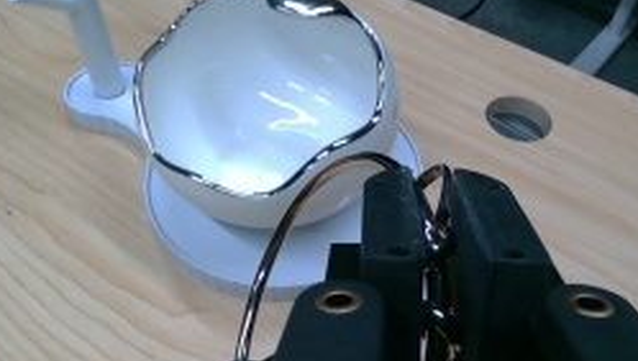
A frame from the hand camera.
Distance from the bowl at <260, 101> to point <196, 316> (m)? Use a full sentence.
A string stretched from point <196, 316> to the bowl at <260, 101> would measure 0.13 meters.
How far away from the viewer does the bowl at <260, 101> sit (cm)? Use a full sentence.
The bowl at <260, 101> is at a depth of 34 centimeters.
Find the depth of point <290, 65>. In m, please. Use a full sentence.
Relative to the camera, point <290, 65> sits at a depth of 0.34 meters.
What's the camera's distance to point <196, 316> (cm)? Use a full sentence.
Looking through the camera, point <196, 316> is about 30 centimeters away.
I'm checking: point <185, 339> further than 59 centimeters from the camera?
no
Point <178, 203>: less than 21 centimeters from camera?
no
